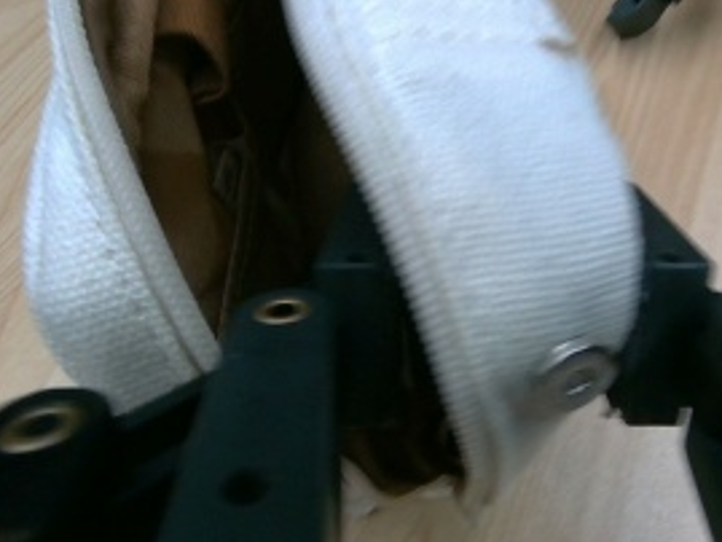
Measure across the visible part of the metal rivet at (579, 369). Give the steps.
Physical size ≈ 1.1 cm
Opposite edges: (536, 396), (608, 353)
Size in pixels = √((608 − 536)² + (396 − 353)²) = 84 px
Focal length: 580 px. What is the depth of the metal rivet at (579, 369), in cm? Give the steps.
Depth = focal length × physical size / size in pixels = 580 × 1.1 / 84 = 7.6 cm
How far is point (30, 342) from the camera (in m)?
0.159
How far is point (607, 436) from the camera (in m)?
0.144
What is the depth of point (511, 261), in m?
0.071
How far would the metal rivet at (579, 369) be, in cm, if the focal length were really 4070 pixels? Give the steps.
Depth = focal length × physical size / size in pixels = 4070 × 1.1 / 84 = 53.3 cm
